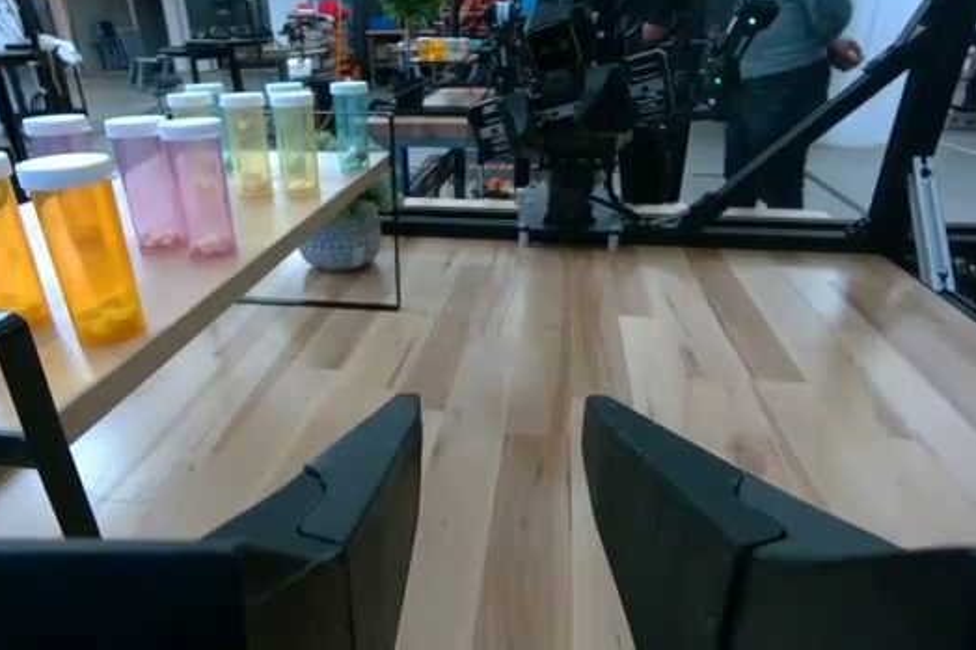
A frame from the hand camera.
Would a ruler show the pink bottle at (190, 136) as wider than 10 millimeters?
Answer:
yes
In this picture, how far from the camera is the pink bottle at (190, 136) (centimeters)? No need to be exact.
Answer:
27 centimeters
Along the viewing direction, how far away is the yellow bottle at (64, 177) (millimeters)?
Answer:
181 millimeters
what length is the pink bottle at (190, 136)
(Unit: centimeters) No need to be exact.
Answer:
6 centimeters
